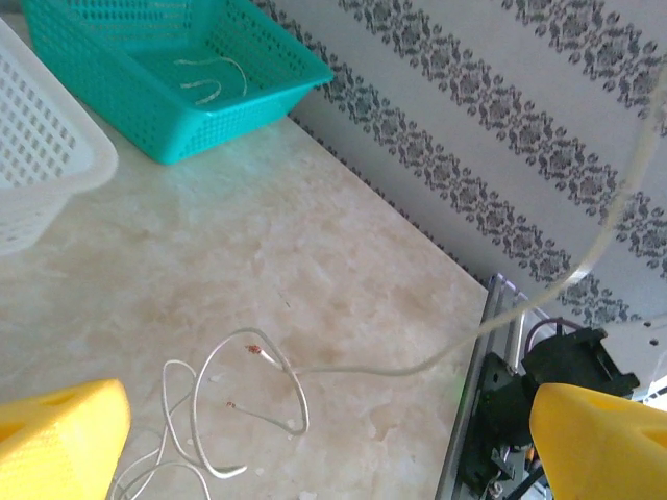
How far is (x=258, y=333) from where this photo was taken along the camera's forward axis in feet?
1.238

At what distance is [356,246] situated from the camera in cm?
55.1

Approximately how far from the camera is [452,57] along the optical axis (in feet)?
2.024

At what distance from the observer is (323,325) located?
1.404 ft

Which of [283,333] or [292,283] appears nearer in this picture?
[283,333]

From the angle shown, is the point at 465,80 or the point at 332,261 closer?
the point at 332,261

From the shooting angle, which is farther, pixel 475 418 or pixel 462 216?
pixel 462 216

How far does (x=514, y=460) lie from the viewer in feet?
1.428

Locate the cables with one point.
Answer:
[344,370]

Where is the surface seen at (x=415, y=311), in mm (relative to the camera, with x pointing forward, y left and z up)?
(526, -114, -75)

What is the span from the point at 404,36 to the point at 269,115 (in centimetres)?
25.3

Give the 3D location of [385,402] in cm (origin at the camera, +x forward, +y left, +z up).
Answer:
(40.4, -5.8, -14.7)

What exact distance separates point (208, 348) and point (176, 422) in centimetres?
6.6

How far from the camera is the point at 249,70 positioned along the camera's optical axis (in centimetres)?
66.4

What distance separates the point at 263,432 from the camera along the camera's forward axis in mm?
321

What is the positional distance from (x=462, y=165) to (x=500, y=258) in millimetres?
177

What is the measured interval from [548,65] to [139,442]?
655mm

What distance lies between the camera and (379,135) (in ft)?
2.356
